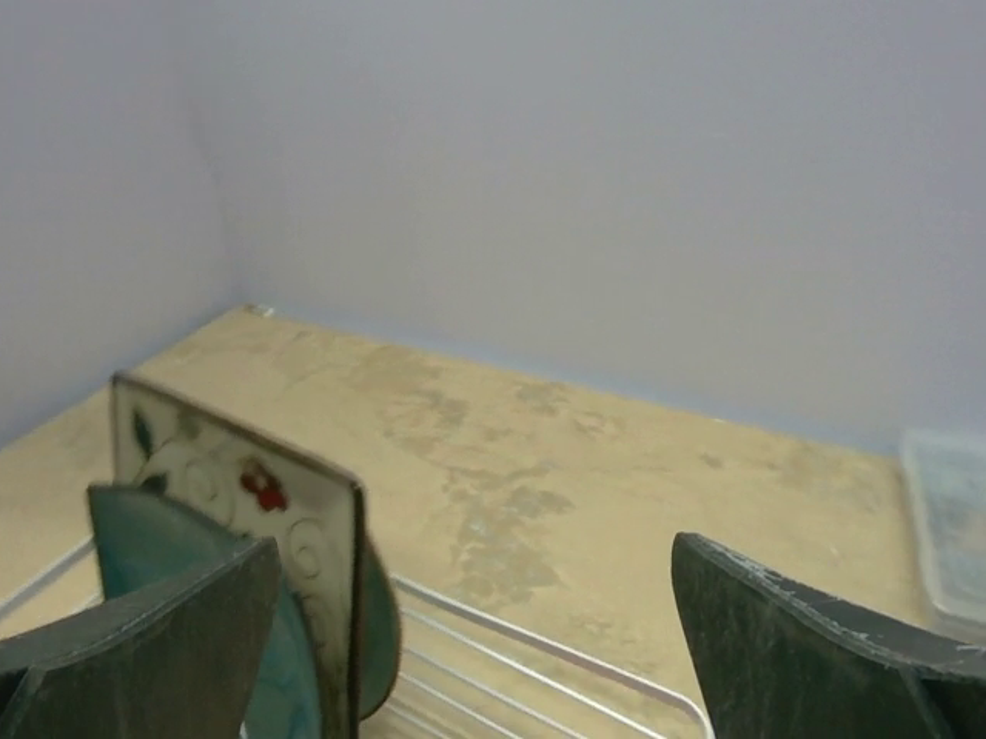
How far left or right of the fingertips is the large square flower-patterned ceramic plate @ <190, 454>? (in cm) Count right as positive. Answer: -17.0
